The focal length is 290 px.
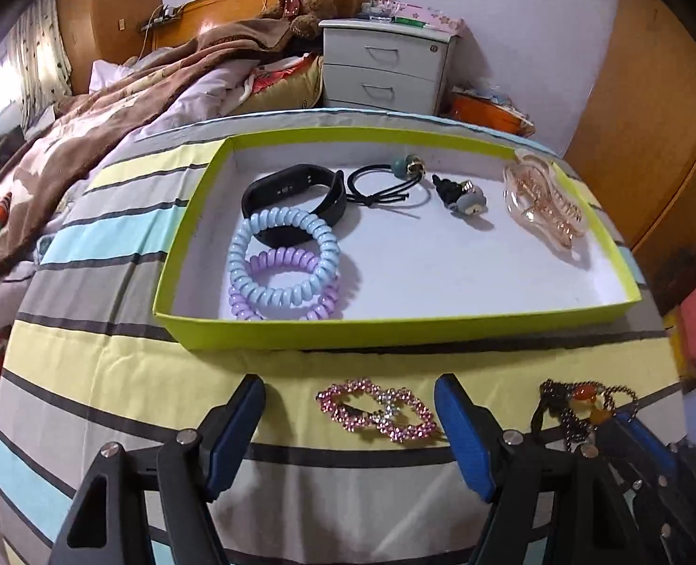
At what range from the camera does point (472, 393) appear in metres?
0.119

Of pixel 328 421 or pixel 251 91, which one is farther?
pixel 251 91

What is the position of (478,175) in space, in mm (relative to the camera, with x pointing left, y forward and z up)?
(-111, 217, 93)

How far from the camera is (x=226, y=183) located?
0.183m

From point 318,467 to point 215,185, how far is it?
0.170 metres

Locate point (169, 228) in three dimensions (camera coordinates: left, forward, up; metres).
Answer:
(0.123, 0.170, 0.039)

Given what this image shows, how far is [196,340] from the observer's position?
0.113 metres

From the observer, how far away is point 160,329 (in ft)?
0.420

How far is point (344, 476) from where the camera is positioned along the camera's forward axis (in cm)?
9.7

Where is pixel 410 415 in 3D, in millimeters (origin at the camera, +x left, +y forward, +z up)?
(-27, 113, -57)

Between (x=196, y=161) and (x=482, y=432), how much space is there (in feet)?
0.909

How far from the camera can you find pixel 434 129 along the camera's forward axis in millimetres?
268

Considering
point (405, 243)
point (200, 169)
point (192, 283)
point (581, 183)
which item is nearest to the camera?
point (192, 283)

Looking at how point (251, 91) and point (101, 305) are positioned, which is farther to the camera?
point (251, 91)

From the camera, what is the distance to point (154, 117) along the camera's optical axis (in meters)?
0.444

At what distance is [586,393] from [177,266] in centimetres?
21.0

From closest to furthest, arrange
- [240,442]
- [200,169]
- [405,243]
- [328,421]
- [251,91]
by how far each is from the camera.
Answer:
[240,442] < [328,421] < [405,243] < [200,169] < [251,91]

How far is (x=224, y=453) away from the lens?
0.069m

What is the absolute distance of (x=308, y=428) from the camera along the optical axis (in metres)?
0.109

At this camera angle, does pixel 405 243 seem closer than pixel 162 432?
No

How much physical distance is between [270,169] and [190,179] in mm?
71

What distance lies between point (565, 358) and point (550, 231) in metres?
0.090

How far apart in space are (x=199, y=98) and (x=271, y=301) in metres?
0.610
